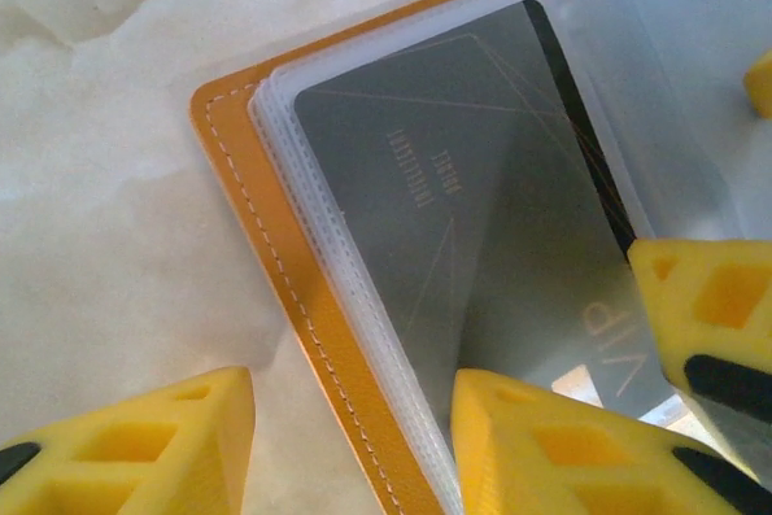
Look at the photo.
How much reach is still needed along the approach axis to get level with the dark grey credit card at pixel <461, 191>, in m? Roughly 0.018 meters ahead of the tips.
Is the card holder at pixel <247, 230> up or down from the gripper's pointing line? Move the gripper up.
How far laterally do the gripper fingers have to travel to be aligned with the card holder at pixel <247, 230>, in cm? My estimate is 1.9 centimeters to the left.
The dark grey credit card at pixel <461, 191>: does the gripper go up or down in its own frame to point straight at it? The gripper should go up.
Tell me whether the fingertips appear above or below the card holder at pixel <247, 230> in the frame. The fingertips appear below the card holder at pixel <247, 230> in the frame.
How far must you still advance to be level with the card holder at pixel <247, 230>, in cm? Something like 1.3 centimeters.
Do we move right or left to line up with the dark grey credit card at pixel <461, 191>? That's right.
